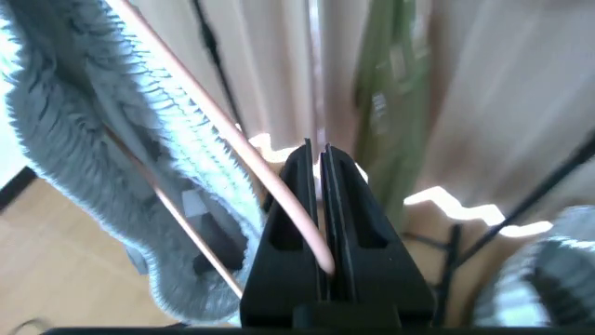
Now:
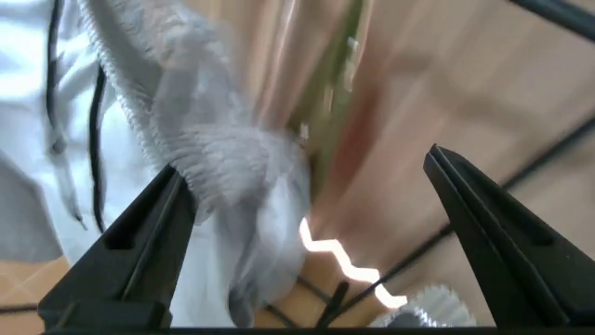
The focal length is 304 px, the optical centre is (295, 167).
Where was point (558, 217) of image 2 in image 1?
out of view
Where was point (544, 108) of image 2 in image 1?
out of view
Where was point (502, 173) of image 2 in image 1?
out of view
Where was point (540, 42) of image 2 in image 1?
out of view
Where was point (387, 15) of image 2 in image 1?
out of view
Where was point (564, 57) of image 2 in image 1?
out of view
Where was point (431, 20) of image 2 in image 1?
out of view
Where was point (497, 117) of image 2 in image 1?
out of view
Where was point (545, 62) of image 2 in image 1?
out of view
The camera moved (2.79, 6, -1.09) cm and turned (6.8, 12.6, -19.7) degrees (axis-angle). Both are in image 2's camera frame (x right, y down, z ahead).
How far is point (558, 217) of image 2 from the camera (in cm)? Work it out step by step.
Match in image 1: out of view, so can't triangulate
Depth by eye ≈ 70.2 cm
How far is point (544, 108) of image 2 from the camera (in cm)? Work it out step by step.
Match in image 1: out of view, so can't triangulate
Depth by eye ≈ 55.9 cm
